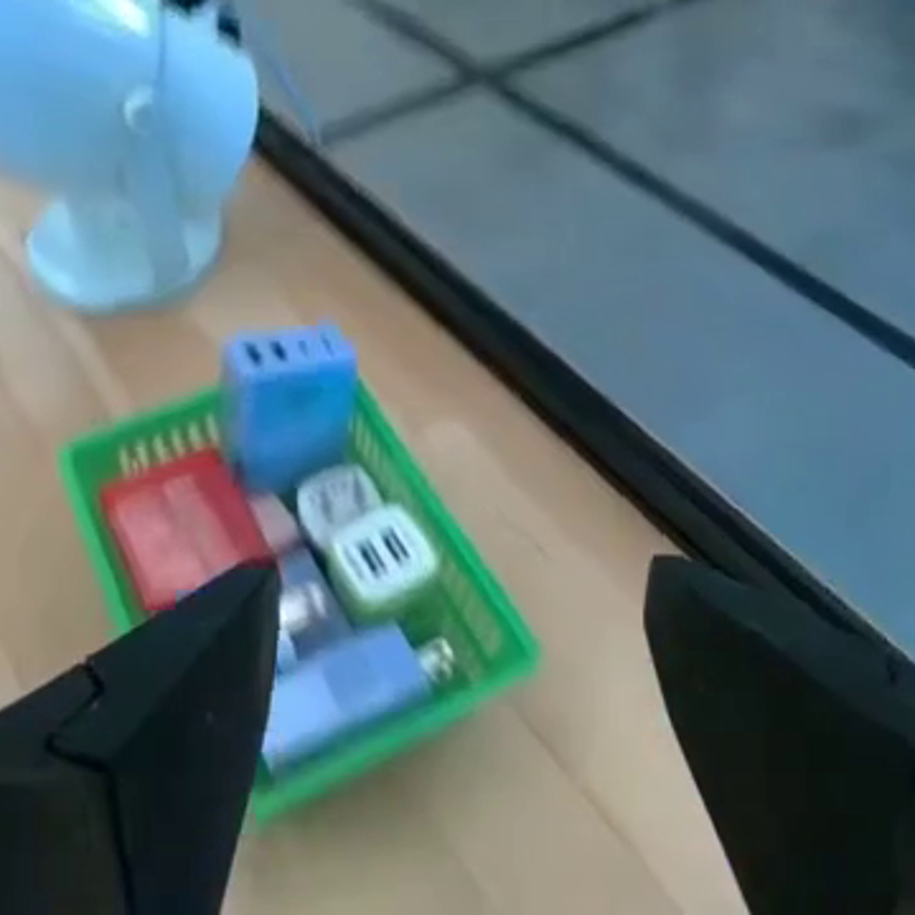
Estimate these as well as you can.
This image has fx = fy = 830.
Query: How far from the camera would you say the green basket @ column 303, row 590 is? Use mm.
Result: 265 millimetres
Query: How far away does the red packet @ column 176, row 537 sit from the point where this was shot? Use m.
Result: 0.275 metres
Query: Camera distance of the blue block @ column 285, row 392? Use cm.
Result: 29.2 centimetres
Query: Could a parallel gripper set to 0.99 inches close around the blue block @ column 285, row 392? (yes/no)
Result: no
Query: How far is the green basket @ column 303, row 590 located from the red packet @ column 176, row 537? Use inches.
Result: 1.9 inches
